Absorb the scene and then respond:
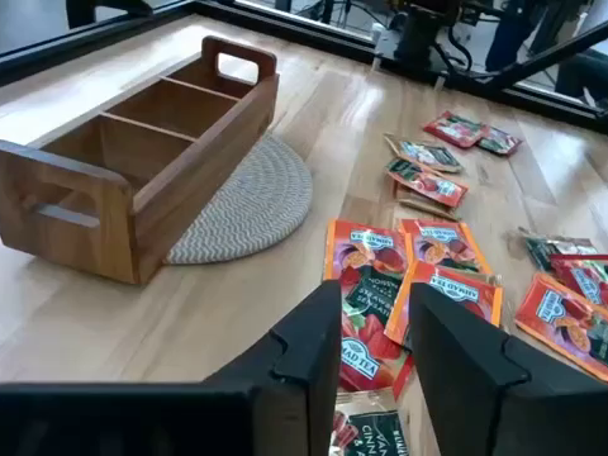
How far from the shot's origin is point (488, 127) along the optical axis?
1.588 feet

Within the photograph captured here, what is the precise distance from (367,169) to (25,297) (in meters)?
0.257

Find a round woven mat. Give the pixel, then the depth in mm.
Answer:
(255, 190), 297 mm

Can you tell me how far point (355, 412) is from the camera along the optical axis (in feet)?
0.623

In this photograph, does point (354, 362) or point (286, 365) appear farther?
point (354, 362)

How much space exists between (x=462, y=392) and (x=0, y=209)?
233mm

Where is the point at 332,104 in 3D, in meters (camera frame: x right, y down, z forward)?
(0.032, -0.135, 0.449)

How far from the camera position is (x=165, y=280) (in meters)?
0.222

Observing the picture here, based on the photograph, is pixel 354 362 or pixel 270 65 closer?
pixel 354 362

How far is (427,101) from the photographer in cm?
51.1

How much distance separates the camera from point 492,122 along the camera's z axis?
505mm

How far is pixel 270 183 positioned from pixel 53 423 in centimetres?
27.5

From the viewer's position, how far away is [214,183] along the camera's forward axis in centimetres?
28.6

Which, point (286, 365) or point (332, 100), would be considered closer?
point (286, 365)

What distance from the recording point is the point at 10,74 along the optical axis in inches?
14.68

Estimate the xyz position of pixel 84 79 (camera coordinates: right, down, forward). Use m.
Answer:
(-0.195, -0.133, 0.386)

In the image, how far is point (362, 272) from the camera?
25.5cm

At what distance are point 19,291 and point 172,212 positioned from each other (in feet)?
0.267
